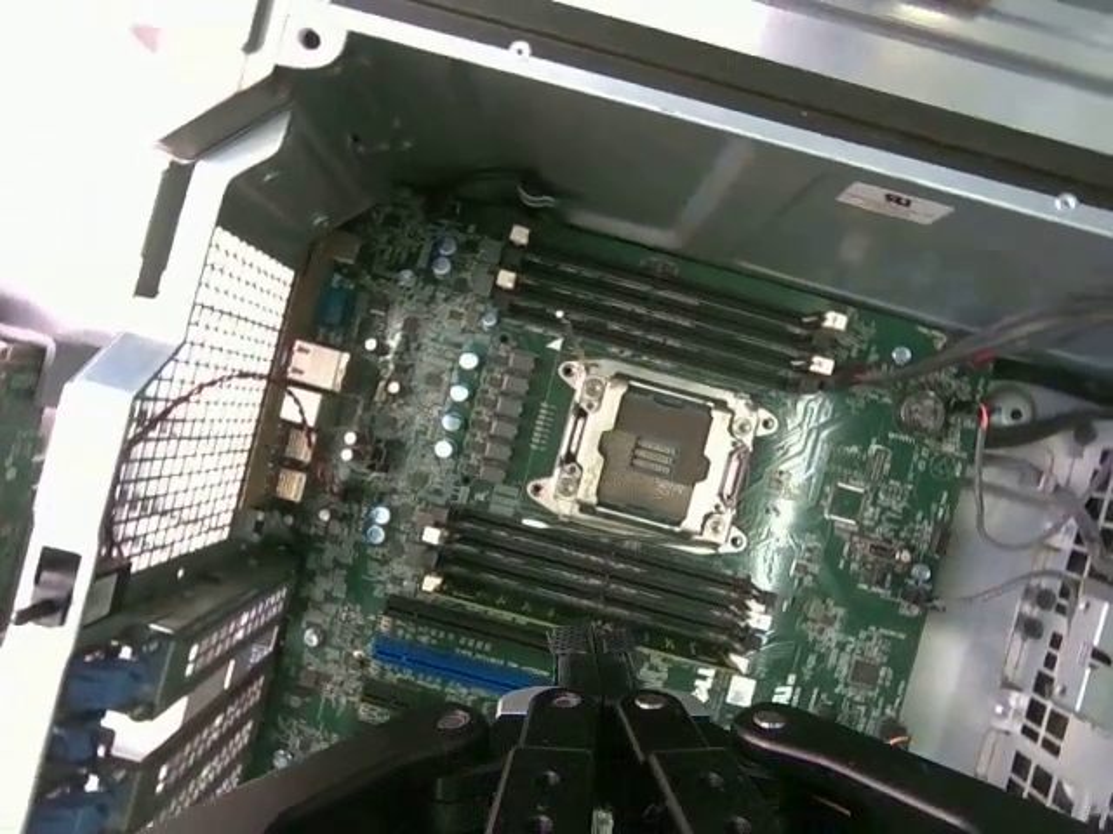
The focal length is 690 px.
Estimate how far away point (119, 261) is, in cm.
32.9
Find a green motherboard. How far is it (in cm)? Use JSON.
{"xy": [473, 317], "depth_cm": 31.3}
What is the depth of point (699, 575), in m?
0.312
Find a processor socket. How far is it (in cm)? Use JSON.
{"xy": [651, 464], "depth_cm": 31.1}
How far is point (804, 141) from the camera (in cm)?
16.5
